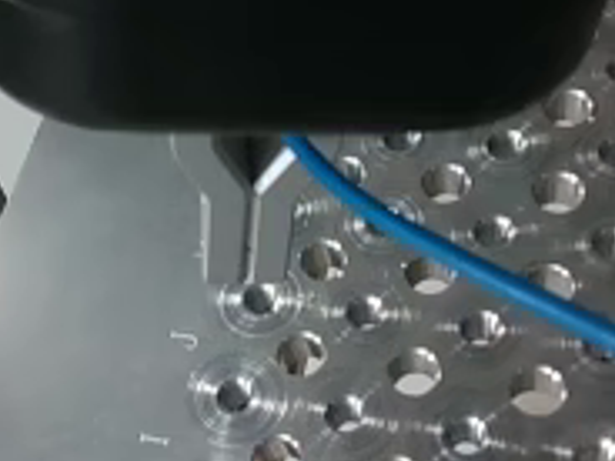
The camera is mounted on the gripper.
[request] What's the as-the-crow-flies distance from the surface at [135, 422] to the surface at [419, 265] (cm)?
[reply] 6.1cm.
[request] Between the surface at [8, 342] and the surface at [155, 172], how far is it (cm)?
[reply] 4.8cm.
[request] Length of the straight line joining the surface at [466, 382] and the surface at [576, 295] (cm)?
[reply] 2.5cm.
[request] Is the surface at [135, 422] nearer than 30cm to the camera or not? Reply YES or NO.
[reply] YES.
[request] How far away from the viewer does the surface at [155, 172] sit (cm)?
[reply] 21.5cm.
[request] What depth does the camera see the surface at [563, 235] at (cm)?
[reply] 19.3cm.
